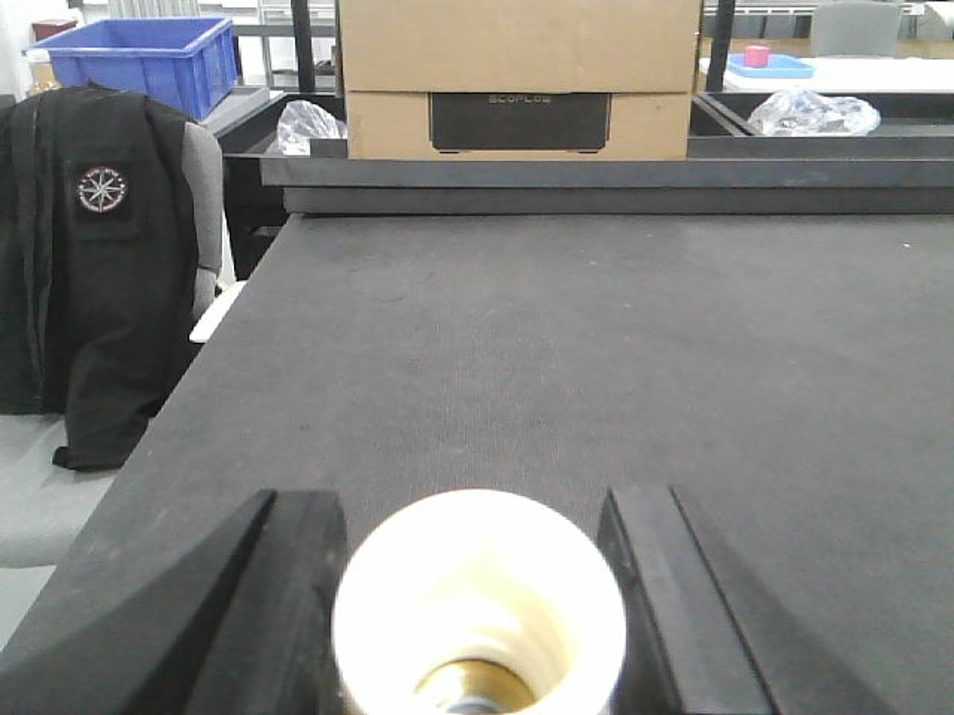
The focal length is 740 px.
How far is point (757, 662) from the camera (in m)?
0.073
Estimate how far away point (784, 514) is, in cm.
49.0
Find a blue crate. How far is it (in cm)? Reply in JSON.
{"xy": [176, 60], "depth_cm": 138.9}
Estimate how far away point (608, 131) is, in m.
0.964
